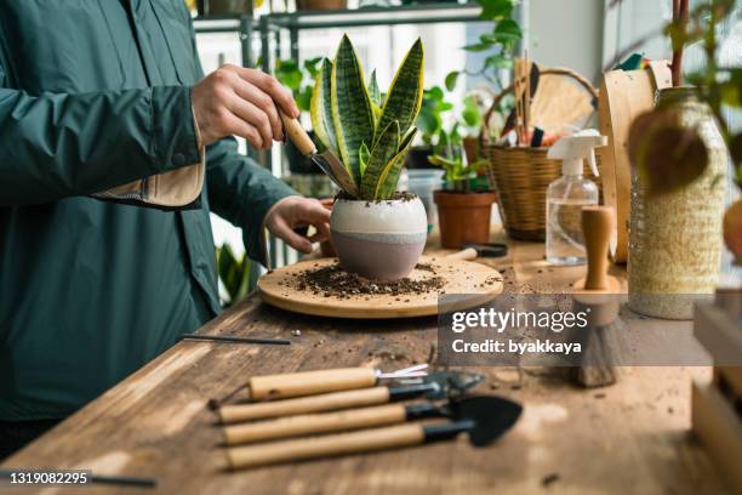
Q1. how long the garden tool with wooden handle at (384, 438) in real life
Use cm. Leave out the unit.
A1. 25

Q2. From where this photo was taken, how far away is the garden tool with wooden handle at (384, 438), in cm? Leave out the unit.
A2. 96

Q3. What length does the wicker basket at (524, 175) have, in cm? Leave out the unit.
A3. 29

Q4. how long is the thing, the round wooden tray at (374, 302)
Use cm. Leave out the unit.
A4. 28

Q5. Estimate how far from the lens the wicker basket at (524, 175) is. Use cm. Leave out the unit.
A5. 188

